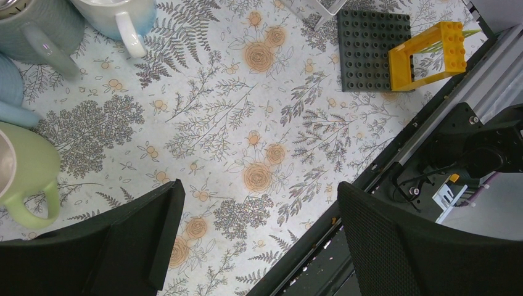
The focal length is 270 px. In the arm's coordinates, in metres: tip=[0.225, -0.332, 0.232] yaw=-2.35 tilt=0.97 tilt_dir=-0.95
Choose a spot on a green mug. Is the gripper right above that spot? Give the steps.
Green mug: pixel (29, 156)
Where the gripper would land: (220, 176)
Error right in the picture ≈ -0.184 m
Error up in the picture ≈ 0.018 m
Picture right, in the arm's axes = (cos(yaw), sin(yaw)) = (cos(-2.35), sin(-2.35)) = (-0.703, -0.711)
Picture up, in the arm's axes = (-sin(yaw), cos(yaw)) = (0.711, -0.703)
Move = error right * picture right + error up * picture up = -0.184 * (-0.703, -0.711) + 0.018 * (0.711, -0.703) = (0.142, 0.118) m
Target = tip + move = (0.225, -0.332) + (0.142, 0.118) = (0.367, -0.214) m
Distance to move = sqrt(0.142^2 + 0.118^2) = 0.185 m
Lined up (within 0.02 m)? 0.185 >= 0.02, so no
